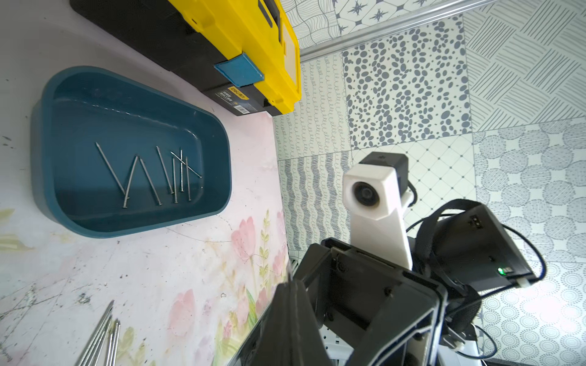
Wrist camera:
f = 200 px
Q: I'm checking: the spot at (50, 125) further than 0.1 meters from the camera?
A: Yes.
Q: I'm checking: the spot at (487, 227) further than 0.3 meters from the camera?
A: No.
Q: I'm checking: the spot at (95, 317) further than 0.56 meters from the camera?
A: No.
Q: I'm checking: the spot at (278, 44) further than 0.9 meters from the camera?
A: No.
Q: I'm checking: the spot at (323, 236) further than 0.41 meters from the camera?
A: Yes.
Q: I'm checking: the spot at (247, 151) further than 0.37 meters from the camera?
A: Yes.
